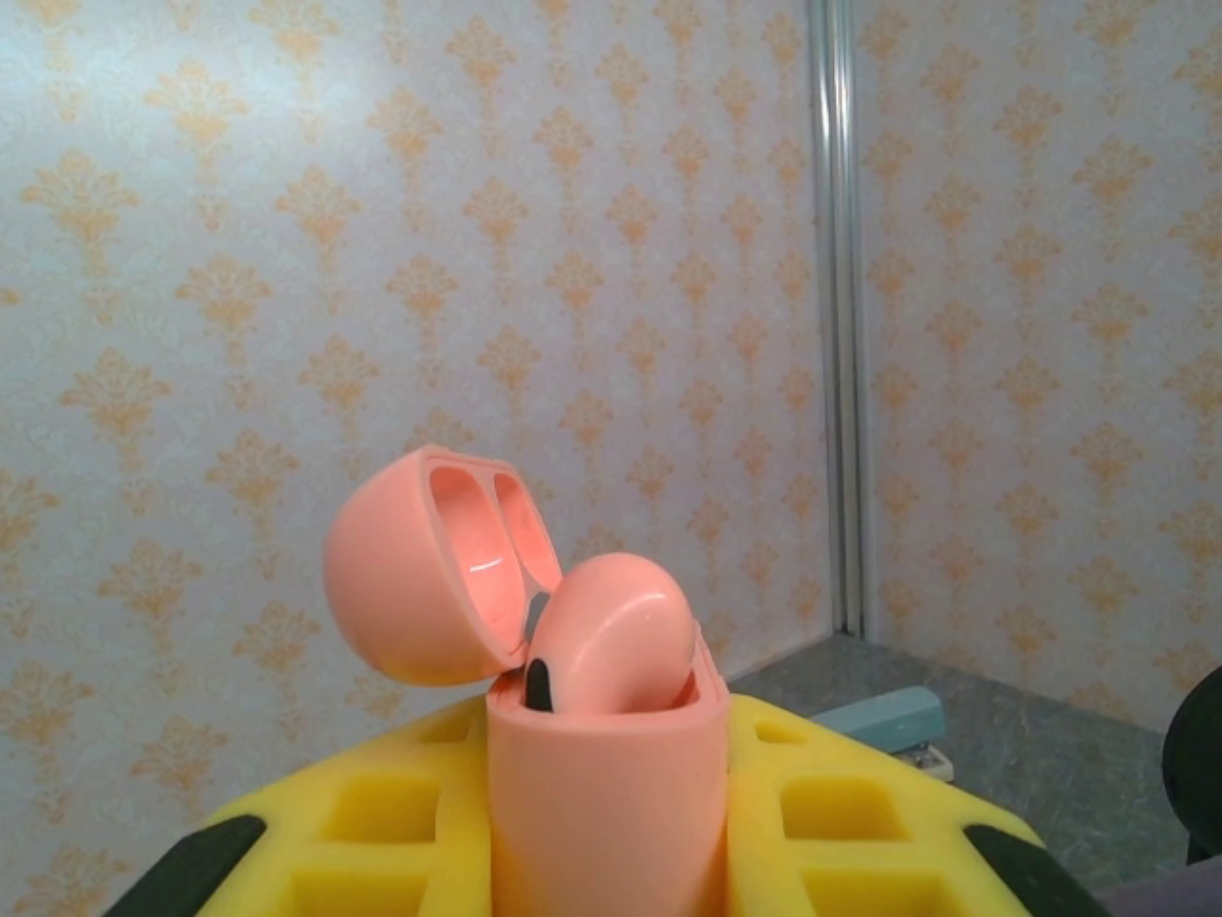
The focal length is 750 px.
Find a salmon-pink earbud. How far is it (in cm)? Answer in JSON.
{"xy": [613, 648], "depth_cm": 6.4}
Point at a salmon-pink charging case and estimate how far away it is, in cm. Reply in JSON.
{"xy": [604, 797], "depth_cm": 5.6}
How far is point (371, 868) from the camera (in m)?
0.06
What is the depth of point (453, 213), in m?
0.60
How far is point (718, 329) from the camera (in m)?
0.78
